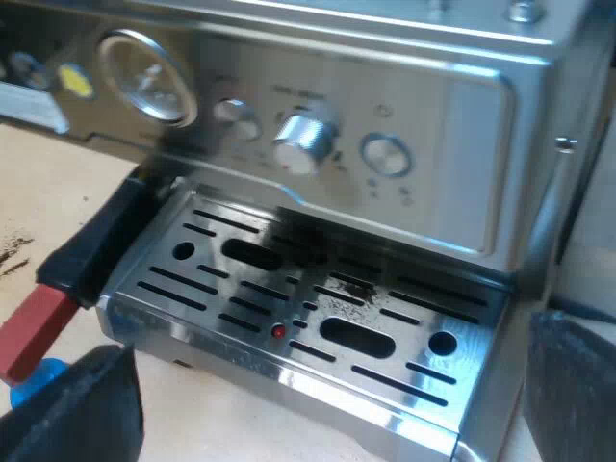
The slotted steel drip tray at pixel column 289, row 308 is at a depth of 0.43 m.
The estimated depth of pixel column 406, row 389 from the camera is 0.38 m.
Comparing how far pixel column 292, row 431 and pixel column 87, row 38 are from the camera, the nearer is pixel column 87, row 38.
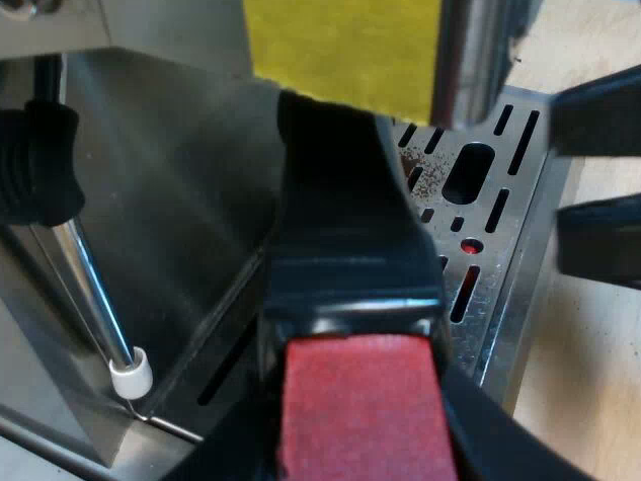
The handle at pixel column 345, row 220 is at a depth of 0.09 m.
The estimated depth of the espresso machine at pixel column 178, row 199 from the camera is 0.22 m.
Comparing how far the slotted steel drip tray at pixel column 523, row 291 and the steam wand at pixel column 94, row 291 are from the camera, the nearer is the steam wand.
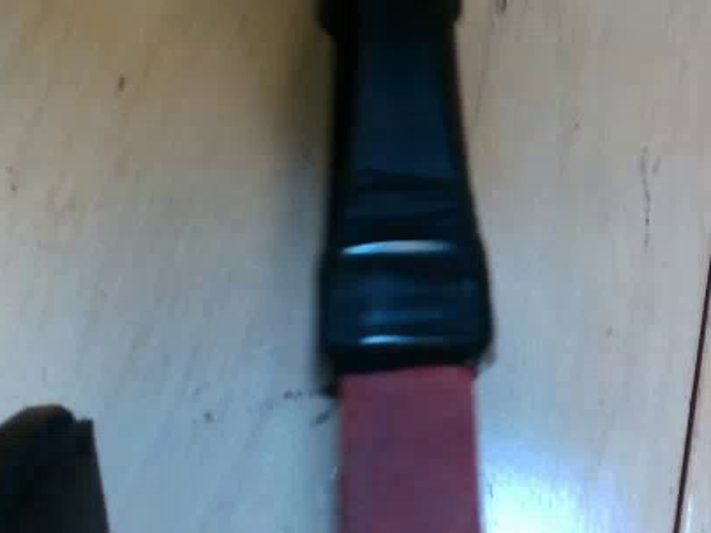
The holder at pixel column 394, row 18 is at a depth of 0.17 m.
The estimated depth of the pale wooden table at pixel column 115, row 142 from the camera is 0.31 m.
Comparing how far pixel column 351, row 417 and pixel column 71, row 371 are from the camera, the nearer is pixel column 351, row 417.
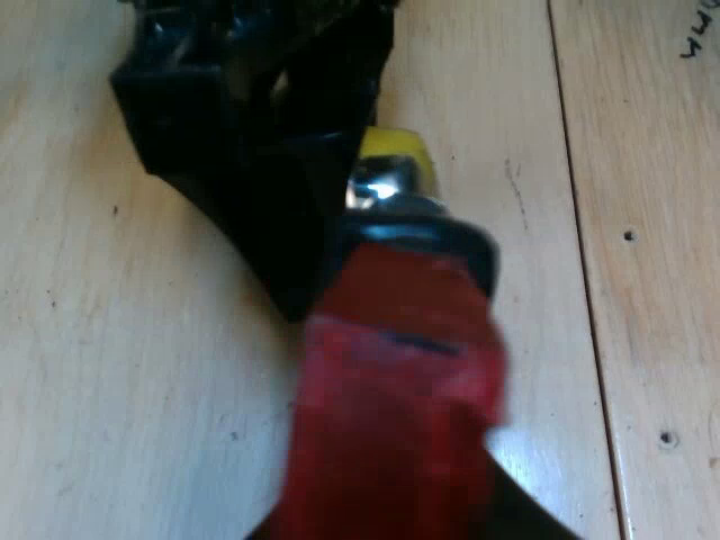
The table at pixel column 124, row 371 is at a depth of 0.24 m.
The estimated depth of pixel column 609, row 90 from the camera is 0.27 m.
